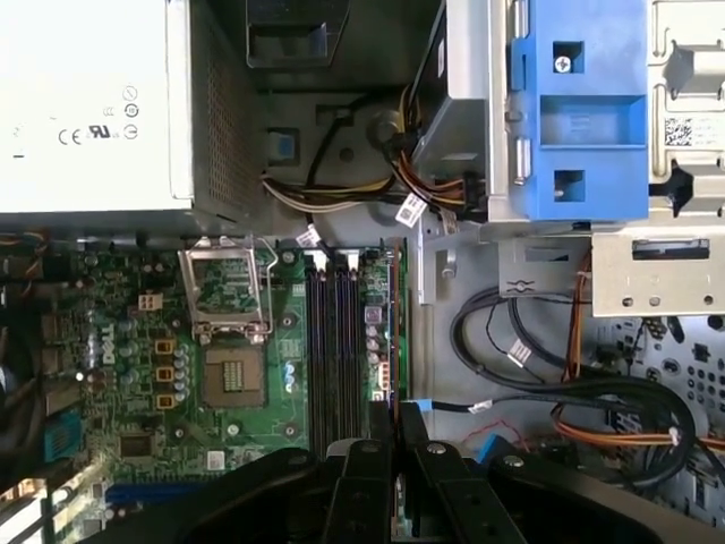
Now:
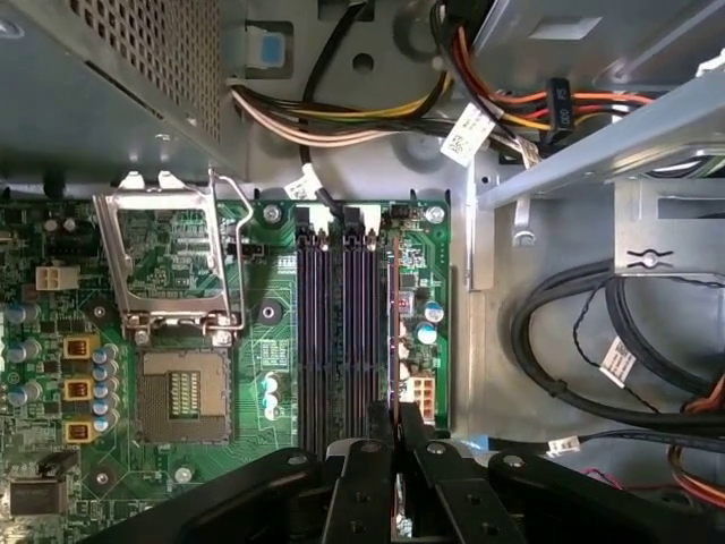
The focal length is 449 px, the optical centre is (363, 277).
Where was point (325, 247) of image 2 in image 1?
[324, 279]
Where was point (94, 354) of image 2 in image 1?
[175, 350]
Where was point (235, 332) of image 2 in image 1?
[266, 335]
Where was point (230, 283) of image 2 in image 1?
[262, 303]
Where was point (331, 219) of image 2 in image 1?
[327, 260]
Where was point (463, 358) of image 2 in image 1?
[417, 349]
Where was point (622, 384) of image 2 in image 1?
[522, 365]
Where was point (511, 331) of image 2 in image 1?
[449, 331]
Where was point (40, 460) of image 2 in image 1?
[139, 421]
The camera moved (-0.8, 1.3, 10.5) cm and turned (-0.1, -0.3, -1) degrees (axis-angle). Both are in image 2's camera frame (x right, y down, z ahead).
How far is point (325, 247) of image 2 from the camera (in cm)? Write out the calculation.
Match in image 1: (324, 279)
Lens distortion: small
Without the rotation = (324, 279) rotated by (0.1, 0.3, 1) degrees = (326, 278)
Shift in y = 278 - 247 = 31 px
Pixels from centre = 278 - 277 = 1 px
Depth = (focal length * move down - pixels from centre * move ahead) / shift = (449 * 1.3 - 1 * 10.5) / 31 = (583.7 - 10.5) / 31 = 573.2 / 31 = 18.5 cm
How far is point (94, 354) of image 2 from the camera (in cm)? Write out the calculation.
Match in image 1: (175, 350)
Lens distortion: small
Without the rotation = (175, 350) rotated by (0.1, 0.3, 1) degrees = (177, 346)
Shift in x = 177 - 94 = 83 px
Pixels from centre = 177 - 363 = -186 px
Depth = (focal length * move right - pixels from centre * move ahead) / shift = (449 * (-0.8) - (-186) * 10.5) / 83 = (-359.2 - (-1953)) / 83 = 1593.8 / 83 = 19.2 cm
